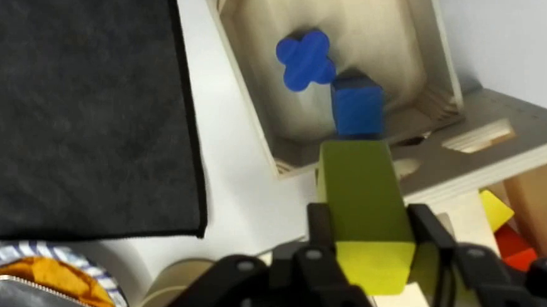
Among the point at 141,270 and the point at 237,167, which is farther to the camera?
the point at 141,270

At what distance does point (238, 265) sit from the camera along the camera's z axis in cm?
11.7

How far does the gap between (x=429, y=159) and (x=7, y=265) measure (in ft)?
1.119

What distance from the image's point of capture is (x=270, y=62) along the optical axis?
350 mm

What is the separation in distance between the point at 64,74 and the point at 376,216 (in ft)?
0.963

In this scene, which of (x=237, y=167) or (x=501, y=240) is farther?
(x=237, y=167)

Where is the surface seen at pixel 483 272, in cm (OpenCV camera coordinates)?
(5.3, 3.0, 11.4)

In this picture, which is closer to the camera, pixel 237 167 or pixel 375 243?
pixel 375 243

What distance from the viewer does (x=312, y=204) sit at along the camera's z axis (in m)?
0.161

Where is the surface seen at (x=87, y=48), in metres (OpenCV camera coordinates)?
(-0.138, -0.078, 0.353)

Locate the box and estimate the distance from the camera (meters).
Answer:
[537, 123], 0.247 meters

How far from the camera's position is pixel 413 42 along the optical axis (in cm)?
34.1

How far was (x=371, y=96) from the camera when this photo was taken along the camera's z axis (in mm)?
295

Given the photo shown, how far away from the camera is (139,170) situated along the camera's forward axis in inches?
14.95

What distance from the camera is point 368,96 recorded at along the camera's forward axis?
0.295 meters

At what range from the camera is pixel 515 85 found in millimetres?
348

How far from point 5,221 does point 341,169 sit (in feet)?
1.103

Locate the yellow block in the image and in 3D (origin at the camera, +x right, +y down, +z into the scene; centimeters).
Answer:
[363, 196], at (3.2, 1.6, 16.4)
